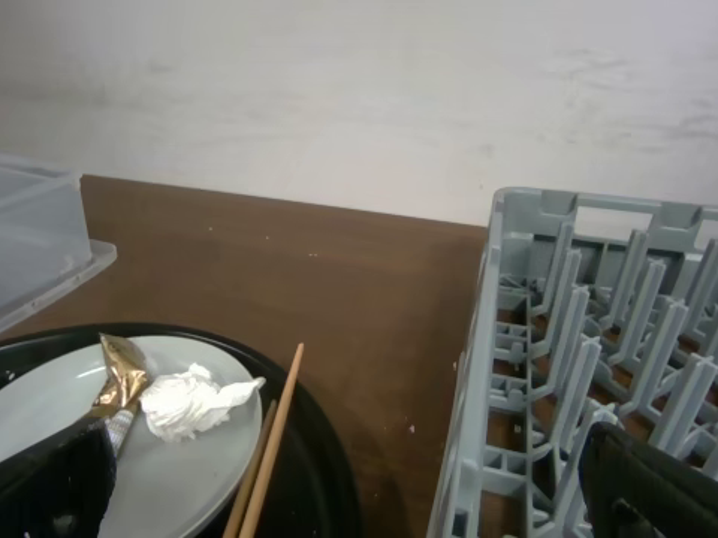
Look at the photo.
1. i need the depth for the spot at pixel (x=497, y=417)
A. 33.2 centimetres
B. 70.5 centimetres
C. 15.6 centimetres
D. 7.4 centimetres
A
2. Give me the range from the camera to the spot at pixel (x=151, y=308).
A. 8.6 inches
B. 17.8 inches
B
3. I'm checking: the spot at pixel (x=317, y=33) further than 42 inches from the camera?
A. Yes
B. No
B
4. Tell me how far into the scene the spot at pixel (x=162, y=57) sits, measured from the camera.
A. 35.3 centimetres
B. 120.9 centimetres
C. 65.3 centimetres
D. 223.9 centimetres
C
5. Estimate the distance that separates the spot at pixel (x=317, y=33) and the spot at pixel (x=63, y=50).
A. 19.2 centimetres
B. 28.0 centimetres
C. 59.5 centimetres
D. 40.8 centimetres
D
